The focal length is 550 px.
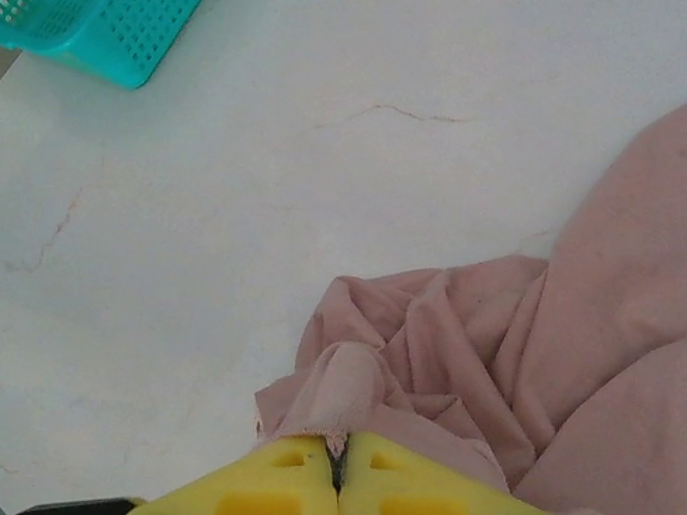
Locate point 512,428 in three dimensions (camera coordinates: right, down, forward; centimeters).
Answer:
(8.7, 8.9, 28.6)

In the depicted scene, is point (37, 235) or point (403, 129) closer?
point (403, 129)

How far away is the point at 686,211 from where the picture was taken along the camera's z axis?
322mm

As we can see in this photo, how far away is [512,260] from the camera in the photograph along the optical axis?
35.1 centimetres

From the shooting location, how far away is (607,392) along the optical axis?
0.921ft

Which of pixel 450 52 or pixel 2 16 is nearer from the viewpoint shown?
pixel 450 52

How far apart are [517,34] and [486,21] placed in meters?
0.027

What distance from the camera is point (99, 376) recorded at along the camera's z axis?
1.359ft

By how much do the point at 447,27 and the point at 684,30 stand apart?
163mm

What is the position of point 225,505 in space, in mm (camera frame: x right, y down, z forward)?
(-15, 32, 69)

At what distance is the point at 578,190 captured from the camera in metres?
0.362

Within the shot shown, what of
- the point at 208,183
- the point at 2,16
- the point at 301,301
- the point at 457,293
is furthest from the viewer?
the point at 2,16

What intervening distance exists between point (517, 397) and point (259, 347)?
0.178 meters

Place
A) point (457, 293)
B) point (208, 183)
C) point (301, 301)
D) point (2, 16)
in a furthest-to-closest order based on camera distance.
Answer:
point (2, 16)
point (208, 183)
point (301, 301)
point (457, 293)

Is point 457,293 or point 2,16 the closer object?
point 457,293

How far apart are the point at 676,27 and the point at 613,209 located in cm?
15.6

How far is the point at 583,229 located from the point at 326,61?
25.2 cm

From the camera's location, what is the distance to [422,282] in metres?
0.351

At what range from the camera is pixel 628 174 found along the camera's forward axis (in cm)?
34.3

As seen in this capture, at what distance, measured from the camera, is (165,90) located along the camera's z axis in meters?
0.497

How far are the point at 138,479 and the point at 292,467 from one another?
0.352 m

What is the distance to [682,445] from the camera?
0.853 ft

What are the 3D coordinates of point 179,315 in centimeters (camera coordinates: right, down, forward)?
(-12.4, 4.3, 41.3)
